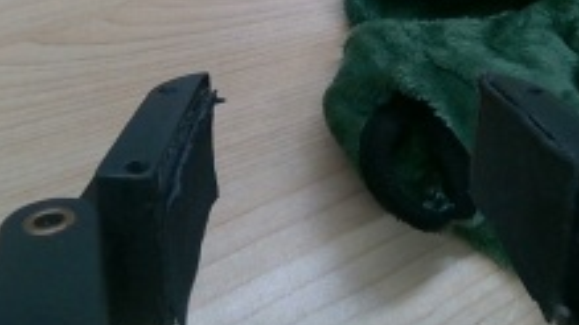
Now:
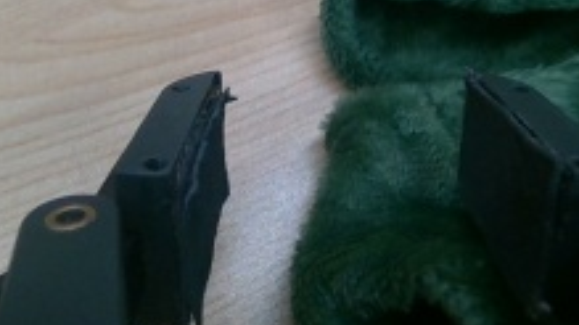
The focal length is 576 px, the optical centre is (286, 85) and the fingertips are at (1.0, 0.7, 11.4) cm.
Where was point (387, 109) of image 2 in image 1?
[379, 31]
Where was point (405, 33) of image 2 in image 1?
[392, 4]
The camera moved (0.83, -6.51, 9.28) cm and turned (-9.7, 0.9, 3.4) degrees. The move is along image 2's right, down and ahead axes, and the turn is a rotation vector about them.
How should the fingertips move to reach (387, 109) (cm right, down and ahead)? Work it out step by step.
Match in image 1: (379, 31)
Lens distortion: small
With the camera's turn undone = (379, 31) rotated by (9.7, -0.9, -3.4) degrees = (366, -75)
Parallax in y = -75 - 109 = -184 px
Pixels from centre = -75 - 85 = -160 px
Depth = (focal length · move down - pixels from centre · move ahead) / parallax = (576 · (-6.51) - (-160) · 9.28) / (-184) = (-3749.76 - (-1484.8)) / (-184) = -2264.96 / (-184) = 12.3 cm
Right of the camera = (x - centre x) · depth / focal length = (387 - 286) · 12.3 / 576 = 2.2 cm
Down from the camera = (y - centre y) · depth / focal length = (109 - 85) · 12.3 / 576 = 0.5 cm
Offset = (right, down, depth) - fingertips = (2.2, 0.5, 12.3) - (1.0, 0.7, 11.4) = (1.2, -0.2, 0.9) cm
Between the fingers? maybe
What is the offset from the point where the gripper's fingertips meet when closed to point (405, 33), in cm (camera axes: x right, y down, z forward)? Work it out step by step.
Match in image 1: (392, 4)
Lens distortion: small
With the camera's turn undone = (392, 4) rotated by (9.7, -0.9, -3.4) degrees = (379, -105)
Parallax in y = -105 - 33 = -138 px
Pixels from centre = -105 - 85 = -190 px
Depth = (focal length · move down - pixels from centre · move ahead) / parallax = (576 · (-6.51) - (-190) · 9.28) / (-138) = (-3749.76 - (-1763.2)) / (-138) = -1986.56 / (-138) = 14.4 cm
Right of the camera = (x - centre x) · depth / focal length = (405 - 286) · 14.4 / 576 = 3.0 cm
Down from the camera = (y - centre y) · depth / focal length = (33 - 85) · 14.4 / 576 = -1.3 cm
Offset = (right, down, depth) - fingertips = (3.0, -1.3, 14.4) - (1.0, 0.7, 11.4) = (2.0, -2.0, 3.0) cm
Between the fingers? no
